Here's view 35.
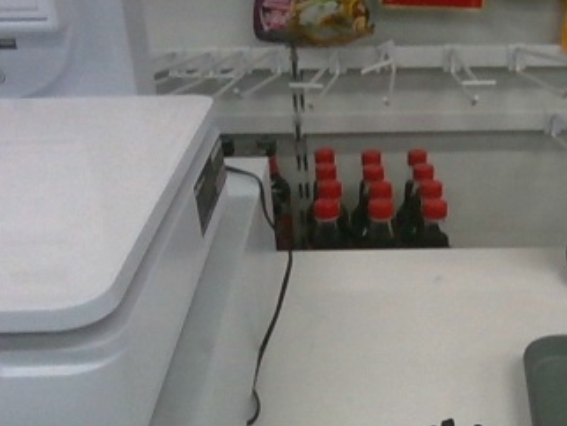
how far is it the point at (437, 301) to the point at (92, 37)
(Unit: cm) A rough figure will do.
around 35cm
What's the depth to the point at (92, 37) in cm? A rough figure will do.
around 58cm
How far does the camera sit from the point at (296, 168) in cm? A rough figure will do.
around 113cm
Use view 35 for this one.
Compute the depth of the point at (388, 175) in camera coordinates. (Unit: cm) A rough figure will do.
around 106cm
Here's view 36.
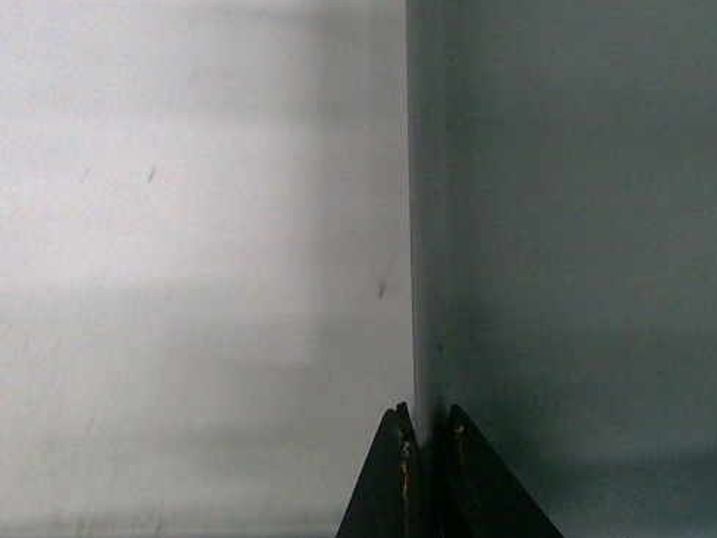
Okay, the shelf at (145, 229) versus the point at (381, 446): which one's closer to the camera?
the point at (381, 446)
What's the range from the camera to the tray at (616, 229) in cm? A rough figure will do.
around 11cm
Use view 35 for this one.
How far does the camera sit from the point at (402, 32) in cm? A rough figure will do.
around 104cm
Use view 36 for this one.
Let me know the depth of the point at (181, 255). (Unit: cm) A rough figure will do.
around 11cm
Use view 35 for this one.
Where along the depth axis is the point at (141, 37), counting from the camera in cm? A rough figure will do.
around 63cm
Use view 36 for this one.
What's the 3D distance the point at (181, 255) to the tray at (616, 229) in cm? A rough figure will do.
around 8cm
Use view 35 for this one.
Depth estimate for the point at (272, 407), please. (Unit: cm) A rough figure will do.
around 49cm
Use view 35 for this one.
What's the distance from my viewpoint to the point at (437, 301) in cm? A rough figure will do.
around 61cm
